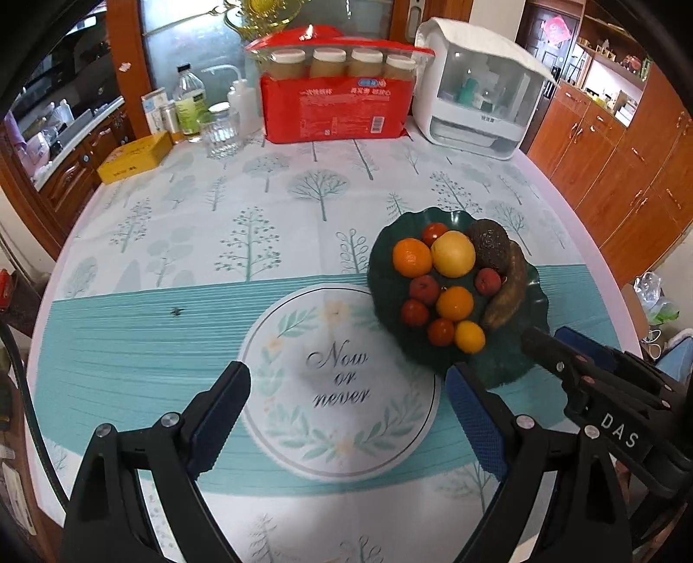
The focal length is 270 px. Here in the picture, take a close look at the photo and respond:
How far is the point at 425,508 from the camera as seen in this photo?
182 mm

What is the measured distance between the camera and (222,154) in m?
0.428

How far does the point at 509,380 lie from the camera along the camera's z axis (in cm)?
22.2

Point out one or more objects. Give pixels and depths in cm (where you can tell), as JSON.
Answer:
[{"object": "yellow box", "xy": [134, 156]}, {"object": "glass", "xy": [221, 134]}, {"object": "white appliance", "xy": [481, 108], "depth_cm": 39.4}, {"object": "dark green scalloped plate", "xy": [526, 359]}]

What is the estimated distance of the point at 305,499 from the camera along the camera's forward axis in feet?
0.604

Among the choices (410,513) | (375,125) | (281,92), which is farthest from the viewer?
(375,125)

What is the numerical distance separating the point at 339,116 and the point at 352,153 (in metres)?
0.078

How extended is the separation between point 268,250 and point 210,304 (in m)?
0.098

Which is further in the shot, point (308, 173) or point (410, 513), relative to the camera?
point (308, 173)

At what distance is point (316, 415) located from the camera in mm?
227

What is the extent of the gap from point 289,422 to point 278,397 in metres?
0.027

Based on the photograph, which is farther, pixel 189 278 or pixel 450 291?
pixel 189 278

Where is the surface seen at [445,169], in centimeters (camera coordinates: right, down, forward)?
(19.3, -23.8, 44.6)

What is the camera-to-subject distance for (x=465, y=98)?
1.270 feet

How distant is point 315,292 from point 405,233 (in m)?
0.134

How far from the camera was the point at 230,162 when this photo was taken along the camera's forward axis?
41.9 centimetres

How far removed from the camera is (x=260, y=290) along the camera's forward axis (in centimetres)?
28.9

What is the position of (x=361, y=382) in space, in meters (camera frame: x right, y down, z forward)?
(0.016, 0.085, 0.246)
